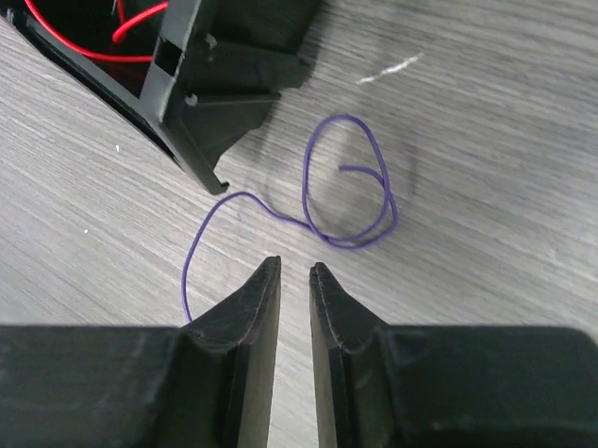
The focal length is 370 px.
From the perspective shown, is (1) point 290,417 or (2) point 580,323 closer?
(2) point 580,323

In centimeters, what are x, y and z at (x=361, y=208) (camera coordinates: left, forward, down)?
(-2.7, 16.1, -0.7)

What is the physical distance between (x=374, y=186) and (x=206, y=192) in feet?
0.297

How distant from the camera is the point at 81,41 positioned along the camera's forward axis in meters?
0.153

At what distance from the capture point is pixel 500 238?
140 millimetres

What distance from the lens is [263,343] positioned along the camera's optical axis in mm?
82

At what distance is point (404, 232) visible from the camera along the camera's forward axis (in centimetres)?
15.6

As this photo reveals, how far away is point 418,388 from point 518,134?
0.126 meters

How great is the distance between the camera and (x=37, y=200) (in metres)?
0.265

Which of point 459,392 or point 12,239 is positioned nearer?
point 459,392

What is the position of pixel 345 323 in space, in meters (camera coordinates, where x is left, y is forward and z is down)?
(-0.011, 0.083, 0.022)

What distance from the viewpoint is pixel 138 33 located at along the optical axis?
171 millimetres

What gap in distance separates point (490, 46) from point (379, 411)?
130mm

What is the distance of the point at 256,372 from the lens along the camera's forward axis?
2.73 inches

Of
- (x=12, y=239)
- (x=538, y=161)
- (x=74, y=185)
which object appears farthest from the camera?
(x=12, y=239)

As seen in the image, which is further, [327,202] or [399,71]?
[327,202]

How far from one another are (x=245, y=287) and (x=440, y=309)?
0.305 feet

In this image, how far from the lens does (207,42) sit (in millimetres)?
89

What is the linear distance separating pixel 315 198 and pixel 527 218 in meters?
0.085

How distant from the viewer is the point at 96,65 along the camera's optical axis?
0.143 meters

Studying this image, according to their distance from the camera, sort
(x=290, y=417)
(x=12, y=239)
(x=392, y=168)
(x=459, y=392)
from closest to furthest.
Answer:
(x=459, y=392) < (x=392, y=168) < (x=290, y=417) < (x=12, y=239)

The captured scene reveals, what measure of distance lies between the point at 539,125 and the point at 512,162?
0.047 ft

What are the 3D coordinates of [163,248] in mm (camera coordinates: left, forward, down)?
(82, 222, 15)
